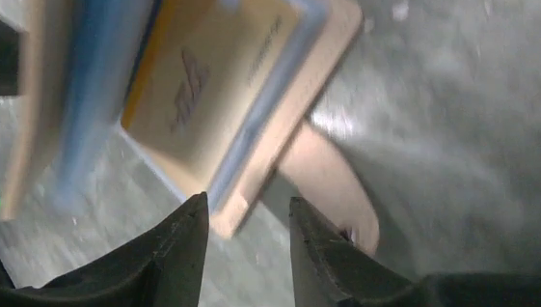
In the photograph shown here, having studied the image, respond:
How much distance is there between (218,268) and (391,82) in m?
0.11

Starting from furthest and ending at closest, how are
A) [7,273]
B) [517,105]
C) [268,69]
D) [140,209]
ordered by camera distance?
[7,273]
[140,209]
[268,69]
[517,105]

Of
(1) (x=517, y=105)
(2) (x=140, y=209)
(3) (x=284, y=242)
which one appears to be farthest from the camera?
(2) (x=140, y=209)

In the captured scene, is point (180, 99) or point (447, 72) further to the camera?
point (180, 99)

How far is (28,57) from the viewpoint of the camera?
0.426ft

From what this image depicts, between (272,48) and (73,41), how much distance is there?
0.07 m

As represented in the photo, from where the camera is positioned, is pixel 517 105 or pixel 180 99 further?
pixel 180 99

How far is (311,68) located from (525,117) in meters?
0.06

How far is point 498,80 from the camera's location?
0.11 meters

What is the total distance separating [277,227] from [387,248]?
0.140ft

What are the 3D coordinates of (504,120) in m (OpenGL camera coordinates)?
(0.063, 0.009, -0.112)

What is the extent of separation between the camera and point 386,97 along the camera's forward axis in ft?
0.42

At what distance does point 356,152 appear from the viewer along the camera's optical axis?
138 millimetres

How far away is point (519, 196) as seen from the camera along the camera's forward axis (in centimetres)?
11.5

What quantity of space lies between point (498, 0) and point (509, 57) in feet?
0.05

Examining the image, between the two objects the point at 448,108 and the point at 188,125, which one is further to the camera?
the point at 188,125

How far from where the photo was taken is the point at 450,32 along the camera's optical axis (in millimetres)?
115

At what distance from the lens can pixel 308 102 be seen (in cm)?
14.3

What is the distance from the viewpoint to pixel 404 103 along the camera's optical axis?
126 mm

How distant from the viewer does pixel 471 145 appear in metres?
0.12

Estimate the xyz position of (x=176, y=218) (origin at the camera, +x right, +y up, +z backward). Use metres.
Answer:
(-0.026, -0.018, -0.117)

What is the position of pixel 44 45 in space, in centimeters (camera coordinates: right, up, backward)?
(-7.2, 3.4, -13.1)

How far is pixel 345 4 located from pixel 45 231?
9.25 inches
